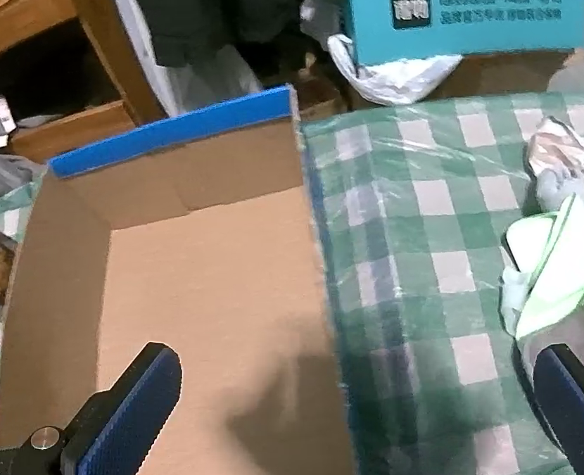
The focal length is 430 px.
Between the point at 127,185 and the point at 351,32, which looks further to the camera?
the point at 351,32

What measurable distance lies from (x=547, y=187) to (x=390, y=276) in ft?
0.462

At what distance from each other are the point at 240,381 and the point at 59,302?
16.2cm

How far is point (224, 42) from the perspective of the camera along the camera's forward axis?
22.49 inches

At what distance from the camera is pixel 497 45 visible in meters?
0.494

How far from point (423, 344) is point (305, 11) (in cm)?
54.7

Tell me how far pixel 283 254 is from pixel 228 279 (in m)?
0.051

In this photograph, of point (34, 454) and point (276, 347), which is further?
point (276, 347)

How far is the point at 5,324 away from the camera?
25.2cm

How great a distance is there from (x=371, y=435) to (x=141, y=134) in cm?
27.2

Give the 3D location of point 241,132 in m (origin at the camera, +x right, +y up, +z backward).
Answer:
(-0.039, 0.079, -0.320)

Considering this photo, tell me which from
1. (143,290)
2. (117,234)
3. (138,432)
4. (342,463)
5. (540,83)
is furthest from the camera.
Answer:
(540,83)

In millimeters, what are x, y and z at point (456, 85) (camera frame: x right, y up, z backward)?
(233, 220, -560)

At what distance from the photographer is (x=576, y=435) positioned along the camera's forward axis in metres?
0.071

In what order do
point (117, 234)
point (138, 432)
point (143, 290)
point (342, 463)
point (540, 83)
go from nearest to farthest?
point (138, 432) → point (342, 463) → point (143, 290) → point (117, 234) → point (540, 83)

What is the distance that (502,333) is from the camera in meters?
0.282

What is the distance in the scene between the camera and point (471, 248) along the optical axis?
0.320m

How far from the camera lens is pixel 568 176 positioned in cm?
30.4

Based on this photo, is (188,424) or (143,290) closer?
(188,424)

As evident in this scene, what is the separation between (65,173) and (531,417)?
414mm

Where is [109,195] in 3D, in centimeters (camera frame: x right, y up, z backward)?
(-16.9, 3.6, -37.1)

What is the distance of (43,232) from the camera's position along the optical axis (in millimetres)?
315

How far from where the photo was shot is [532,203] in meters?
0.332
